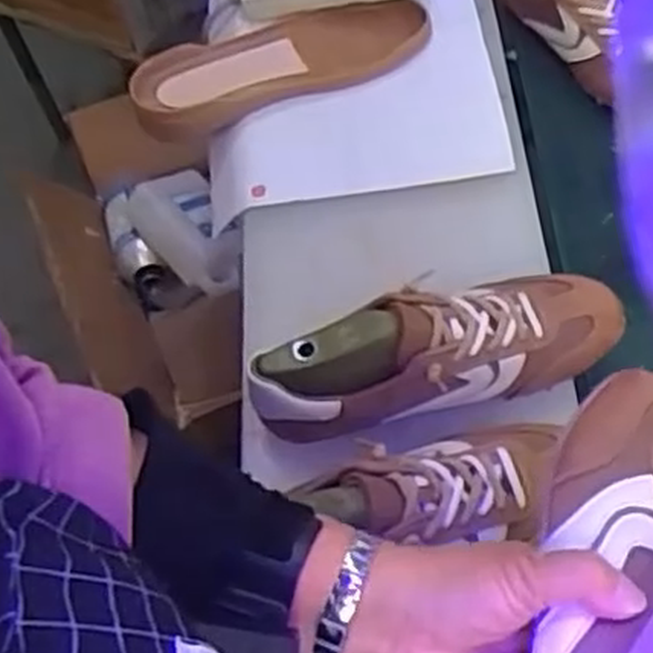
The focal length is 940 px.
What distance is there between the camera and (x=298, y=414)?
2.094ft

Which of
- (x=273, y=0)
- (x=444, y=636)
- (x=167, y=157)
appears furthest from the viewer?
(x=167, y=157)

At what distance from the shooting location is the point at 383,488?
567 millimetres

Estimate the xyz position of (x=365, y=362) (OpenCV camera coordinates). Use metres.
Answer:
(0.026, 0.023, 0.614)

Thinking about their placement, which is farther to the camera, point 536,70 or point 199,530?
point 536,70

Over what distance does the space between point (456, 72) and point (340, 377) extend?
37.3cm

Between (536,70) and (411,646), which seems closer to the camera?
(411,646)

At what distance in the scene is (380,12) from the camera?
883mm

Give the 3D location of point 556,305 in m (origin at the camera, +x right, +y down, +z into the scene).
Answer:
(0.164, -0.014, 0.660)

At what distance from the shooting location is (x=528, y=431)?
0.621 metres

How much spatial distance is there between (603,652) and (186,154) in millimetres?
1368

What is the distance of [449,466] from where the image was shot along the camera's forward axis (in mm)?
593

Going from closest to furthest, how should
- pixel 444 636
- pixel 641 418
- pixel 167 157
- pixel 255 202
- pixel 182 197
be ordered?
1. pixel 444 636
2. pixel 641 418
3. pixel 255 202
4. pixel 182 197
5. pixel 167 157

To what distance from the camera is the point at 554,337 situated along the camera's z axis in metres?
0.646

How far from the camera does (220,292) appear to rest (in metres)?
1.381

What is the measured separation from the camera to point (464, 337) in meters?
0.623

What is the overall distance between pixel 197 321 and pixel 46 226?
29.4 cm

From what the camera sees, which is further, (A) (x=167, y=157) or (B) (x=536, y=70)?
(A) (x=167, y=157)

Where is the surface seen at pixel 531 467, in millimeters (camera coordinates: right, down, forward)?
(133, 91, 602)

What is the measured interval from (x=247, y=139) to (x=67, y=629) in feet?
2.067

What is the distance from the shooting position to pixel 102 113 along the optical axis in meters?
1.626

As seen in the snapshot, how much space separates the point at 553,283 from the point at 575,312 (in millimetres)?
30
